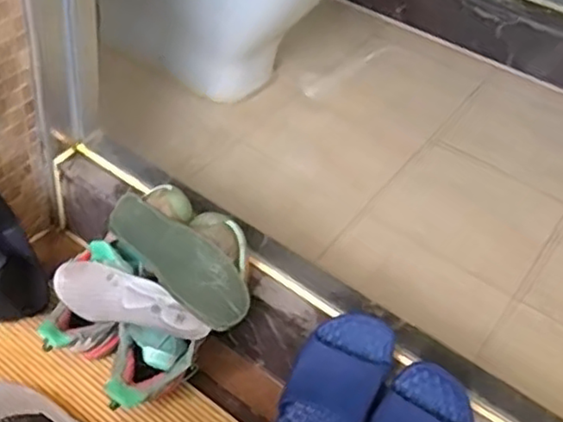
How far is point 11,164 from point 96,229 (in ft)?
0.55

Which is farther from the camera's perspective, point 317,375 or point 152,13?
point 152,13

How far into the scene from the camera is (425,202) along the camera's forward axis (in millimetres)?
1347

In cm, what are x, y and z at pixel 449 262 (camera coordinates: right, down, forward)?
(28.9, 9.1, 121.8)

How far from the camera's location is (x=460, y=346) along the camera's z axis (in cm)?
109.3

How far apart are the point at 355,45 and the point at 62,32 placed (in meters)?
0.96

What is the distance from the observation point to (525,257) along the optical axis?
4.157 ft

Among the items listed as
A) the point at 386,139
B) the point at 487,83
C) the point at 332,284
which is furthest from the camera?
the point at 487,83

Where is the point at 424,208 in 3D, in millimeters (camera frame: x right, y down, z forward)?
(268, -3, 1327)

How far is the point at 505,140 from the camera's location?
1533 millimetres

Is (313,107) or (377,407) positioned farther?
(313,107)

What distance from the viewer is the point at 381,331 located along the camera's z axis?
85.1 cm

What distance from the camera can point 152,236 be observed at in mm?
883

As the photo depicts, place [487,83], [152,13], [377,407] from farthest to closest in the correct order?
[487,83] → [152,13] → [377,407]

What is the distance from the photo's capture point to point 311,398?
2.787 feet

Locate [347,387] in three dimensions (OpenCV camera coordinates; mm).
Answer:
(79, 220, 841)

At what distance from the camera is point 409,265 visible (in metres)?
1.19

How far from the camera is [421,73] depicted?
1.69m

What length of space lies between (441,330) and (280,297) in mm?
329

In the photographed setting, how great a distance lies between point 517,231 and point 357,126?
409 millimetres

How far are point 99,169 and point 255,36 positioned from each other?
511mm

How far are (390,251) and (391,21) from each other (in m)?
0.85

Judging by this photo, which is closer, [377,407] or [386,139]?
[377,407]
